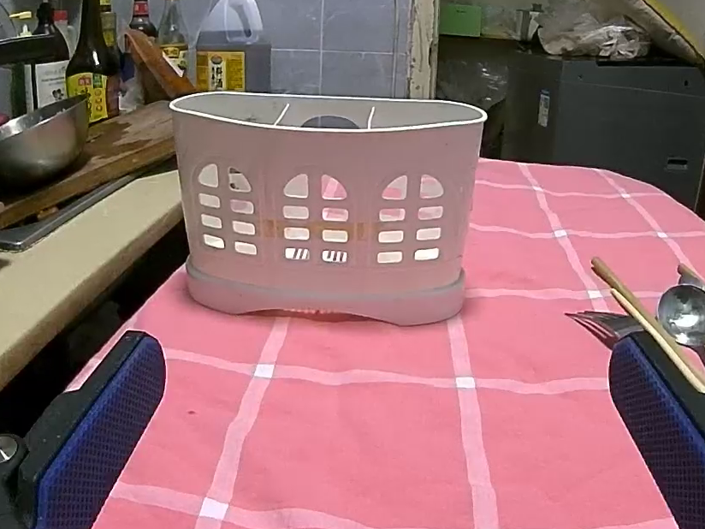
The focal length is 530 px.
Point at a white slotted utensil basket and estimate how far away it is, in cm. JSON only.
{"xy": [315, 201], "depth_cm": 29.3}
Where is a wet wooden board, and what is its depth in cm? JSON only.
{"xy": [139, 139], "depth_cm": 59.2}
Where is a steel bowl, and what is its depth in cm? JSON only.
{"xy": [34, 147], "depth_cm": 45.2}
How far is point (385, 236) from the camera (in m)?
0.30
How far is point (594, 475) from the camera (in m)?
0.20
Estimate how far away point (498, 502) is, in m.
0.18
